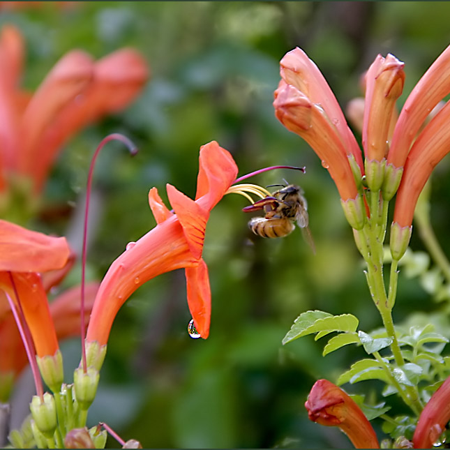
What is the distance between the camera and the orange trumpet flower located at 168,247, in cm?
19.6
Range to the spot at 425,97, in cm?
19.6
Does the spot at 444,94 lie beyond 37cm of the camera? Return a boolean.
false
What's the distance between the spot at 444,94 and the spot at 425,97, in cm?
0.4
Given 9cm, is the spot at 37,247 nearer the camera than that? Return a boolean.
false
